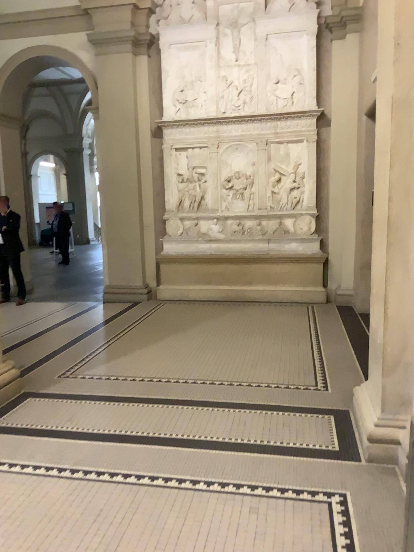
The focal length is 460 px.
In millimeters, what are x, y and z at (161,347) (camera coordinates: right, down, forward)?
(-493, 777, 4891)

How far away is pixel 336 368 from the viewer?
4238mm

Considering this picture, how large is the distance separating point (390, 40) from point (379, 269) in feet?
4.24

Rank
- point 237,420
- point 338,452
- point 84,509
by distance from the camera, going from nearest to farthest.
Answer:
point 84,509 → point 338,452 → point 237,420

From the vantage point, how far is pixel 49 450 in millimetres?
2900

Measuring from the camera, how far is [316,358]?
4.51 m

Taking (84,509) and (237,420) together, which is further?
(237,420)

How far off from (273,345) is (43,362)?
92.3 inches

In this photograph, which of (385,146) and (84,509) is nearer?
(84,509)

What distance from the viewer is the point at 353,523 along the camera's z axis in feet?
7.19

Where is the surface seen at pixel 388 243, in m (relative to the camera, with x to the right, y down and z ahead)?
(1.09, -0.19, 2.78)

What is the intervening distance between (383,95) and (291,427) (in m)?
2.18

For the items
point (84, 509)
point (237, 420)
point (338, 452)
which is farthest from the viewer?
point (237, 420)

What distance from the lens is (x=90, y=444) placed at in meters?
2.97

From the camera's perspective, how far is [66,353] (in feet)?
15.5

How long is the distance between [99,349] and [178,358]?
0.90 m

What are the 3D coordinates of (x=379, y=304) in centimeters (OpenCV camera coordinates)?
(108, 19, 287)

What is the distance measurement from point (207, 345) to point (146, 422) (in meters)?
1.73

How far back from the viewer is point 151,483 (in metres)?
2.55

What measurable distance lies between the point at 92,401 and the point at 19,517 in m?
1.39

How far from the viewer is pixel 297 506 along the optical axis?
7.60 ft

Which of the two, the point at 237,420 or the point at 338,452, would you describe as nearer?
the point at 338,452

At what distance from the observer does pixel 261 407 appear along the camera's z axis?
3.48 meters
